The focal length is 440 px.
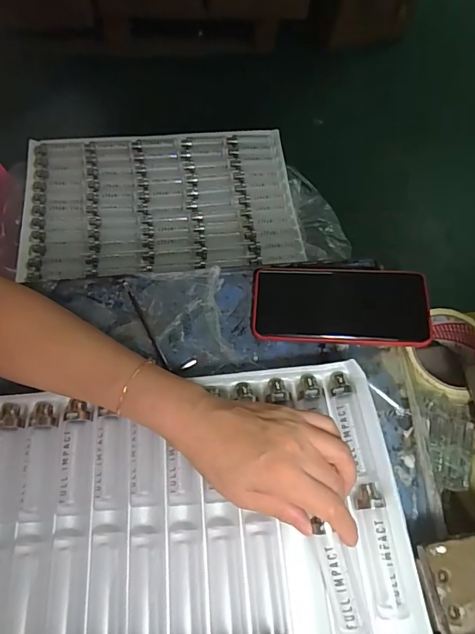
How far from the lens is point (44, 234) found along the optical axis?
0.722 meters

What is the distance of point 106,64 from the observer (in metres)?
1.738

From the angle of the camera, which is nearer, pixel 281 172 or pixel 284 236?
pixel 284 236

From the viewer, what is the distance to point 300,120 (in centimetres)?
170.5

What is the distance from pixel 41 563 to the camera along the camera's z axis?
0.306 m

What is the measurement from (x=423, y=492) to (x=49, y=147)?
82.0cm

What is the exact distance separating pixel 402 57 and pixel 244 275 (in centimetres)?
141.7

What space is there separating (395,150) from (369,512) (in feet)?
4.224

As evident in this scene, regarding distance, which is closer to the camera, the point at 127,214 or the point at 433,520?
the point at 433,520

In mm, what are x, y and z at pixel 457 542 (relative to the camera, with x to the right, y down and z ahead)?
(147, 150, 294)

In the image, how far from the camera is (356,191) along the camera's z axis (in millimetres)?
1426

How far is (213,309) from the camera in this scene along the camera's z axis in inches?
17.02

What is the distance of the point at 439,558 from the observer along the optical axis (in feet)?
0.953

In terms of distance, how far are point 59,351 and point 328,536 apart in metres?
0.227

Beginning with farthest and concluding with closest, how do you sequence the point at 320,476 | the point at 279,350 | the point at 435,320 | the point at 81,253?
the point at 81,253, the point at 435,320, the point at 279,350, the point at 320,476

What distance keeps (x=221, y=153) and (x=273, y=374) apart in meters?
0.601

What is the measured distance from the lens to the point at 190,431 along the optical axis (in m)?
0.299

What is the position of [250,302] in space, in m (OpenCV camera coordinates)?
(0.013, -0.014, 0.437)

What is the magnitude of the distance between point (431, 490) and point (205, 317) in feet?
0.802

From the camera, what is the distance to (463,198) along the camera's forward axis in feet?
4.394

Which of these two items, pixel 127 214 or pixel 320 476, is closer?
pixel 320 476

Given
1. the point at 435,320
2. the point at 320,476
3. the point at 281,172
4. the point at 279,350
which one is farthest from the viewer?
the point at 281,172

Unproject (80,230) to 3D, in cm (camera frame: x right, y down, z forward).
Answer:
(-26.2, -14.5, 74.1)
